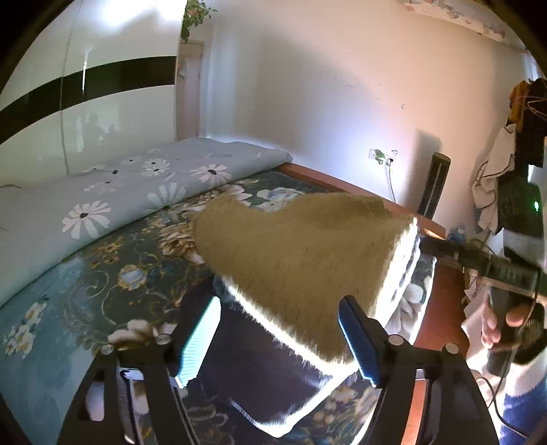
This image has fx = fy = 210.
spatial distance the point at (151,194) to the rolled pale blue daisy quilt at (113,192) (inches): 7.9
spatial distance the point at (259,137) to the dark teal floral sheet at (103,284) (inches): 89.3
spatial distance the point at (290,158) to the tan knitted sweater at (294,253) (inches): 32.8
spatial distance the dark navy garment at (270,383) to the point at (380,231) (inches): 7.5
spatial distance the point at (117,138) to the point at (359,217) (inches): 70.7
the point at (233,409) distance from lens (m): 0.188
